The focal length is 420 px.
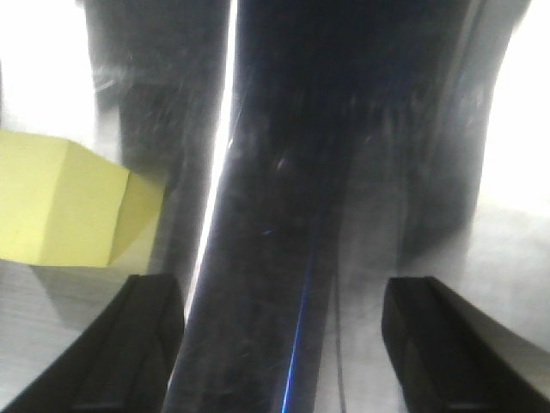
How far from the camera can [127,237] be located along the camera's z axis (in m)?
0.259

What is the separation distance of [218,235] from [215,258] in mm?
14

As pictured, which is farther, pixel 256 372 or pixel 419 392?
pixel 256 372

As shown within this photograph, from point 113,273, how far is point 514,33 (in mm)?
282

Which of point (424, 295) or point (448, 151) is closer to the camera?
point (424, 295)

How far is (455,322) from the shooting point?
0.087 m

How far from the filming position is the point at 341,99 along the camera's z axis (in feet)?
0.861

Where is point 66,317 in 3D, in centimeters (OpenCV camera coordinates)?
(-12.3, 7.4, 25.4)

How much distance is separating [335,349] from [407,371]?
0.490 feet

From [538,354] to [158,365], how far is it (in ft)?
0.236

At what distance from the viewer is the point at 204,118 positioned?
0.268m

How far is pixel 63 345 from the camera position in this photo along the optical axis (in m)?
0.251

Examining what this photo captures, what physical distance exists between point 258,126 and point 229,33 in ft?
0.231

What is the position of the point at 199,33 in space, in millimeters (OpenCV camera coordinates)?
(-50, -106, 285)

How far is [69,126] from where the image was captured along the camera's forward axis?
279 millimetres

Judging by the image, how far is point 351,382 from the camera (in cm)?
22.9

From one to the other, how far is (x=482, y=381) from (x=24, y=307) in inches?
10.44

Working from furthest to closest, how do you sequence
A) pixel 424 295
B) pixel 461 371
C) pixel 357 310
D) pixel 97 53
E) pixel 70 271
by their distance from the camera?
pixel 97 53
pixel 70 271
pixel 357 310
pixel 424 295
pixel 461 371

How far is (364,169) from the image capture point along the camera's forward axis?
0.826ft

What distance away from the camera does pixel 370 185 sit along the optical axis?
24.9 cm

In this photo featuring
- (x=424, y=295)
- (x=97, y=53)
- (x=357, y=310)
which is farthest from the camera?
(x=97, y=53)

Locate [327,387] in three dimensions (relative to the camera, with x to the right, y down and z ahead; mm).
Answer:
(28, 104, 229)

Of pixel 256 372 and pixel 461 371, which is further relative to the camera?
pixel 256 372
